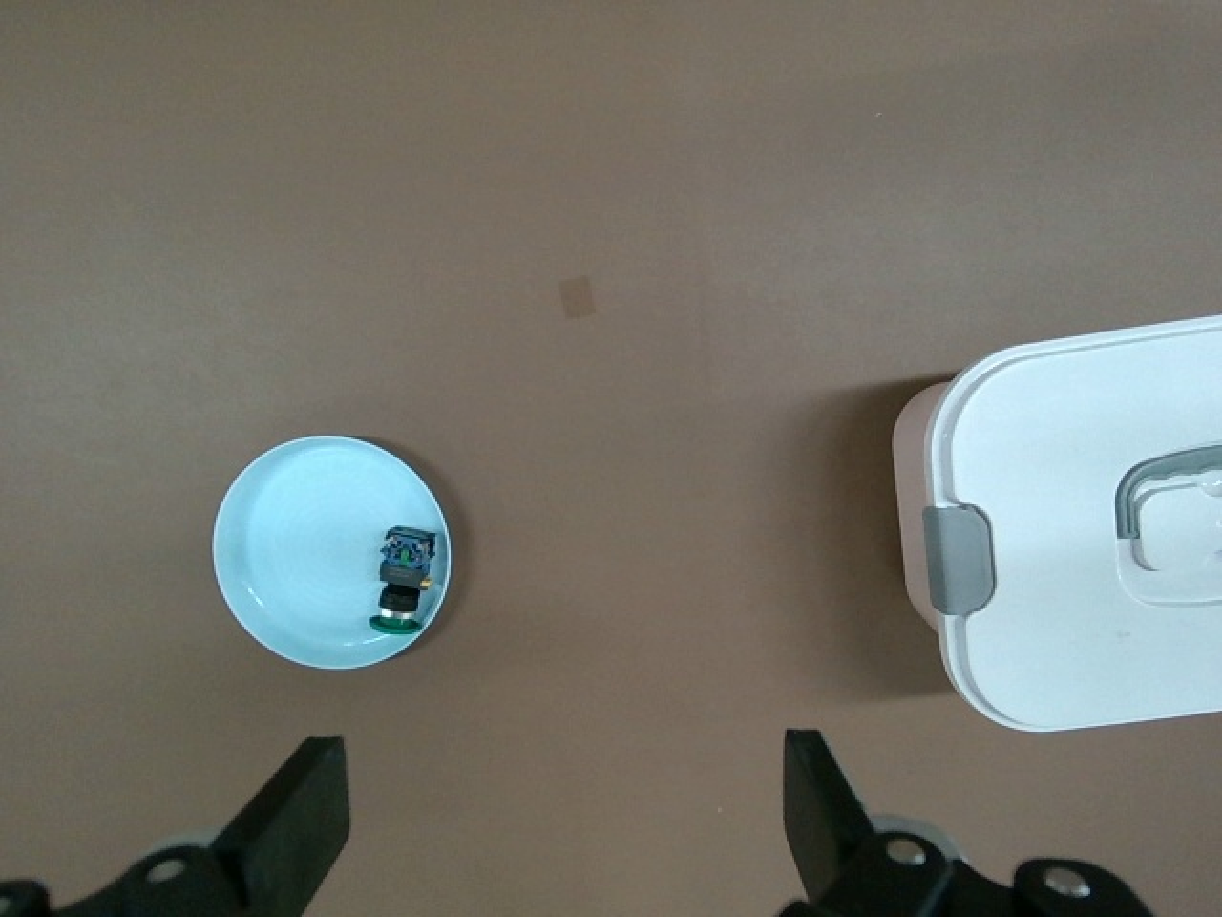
[request] Edge to edge, how wide is the light blue plate? Give it in cm. Reply in plain English.
[reply] Close to 18.4 centimetres.
